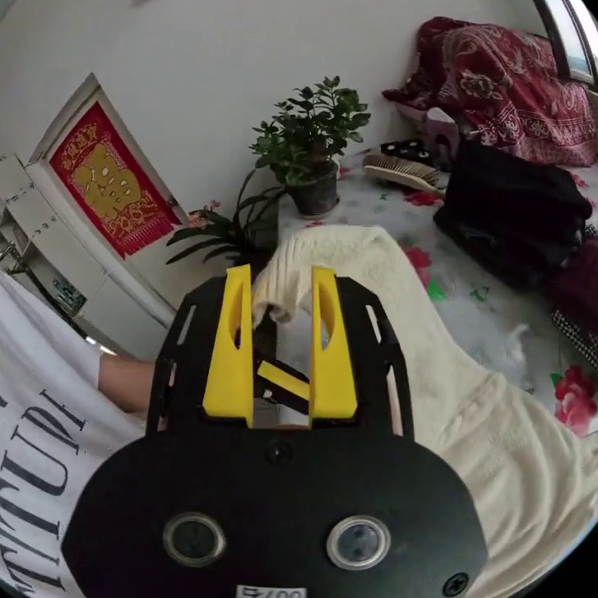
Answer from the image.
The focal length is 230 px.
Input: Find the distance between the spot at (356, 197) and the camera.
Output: It's about 30.8 in away.
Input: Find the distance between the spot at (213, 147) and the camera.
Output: It's about 33.9 in away.
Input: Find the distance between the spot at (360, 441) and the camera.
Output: It's about 2.0 in away.
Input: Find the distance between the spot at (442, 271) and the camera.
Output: It's about 19.5 in away.
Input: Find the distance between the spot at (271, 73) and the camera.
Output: It's about 25.9 in away.
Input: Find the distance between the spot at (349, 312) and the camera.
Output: It's about 3.6 in away.
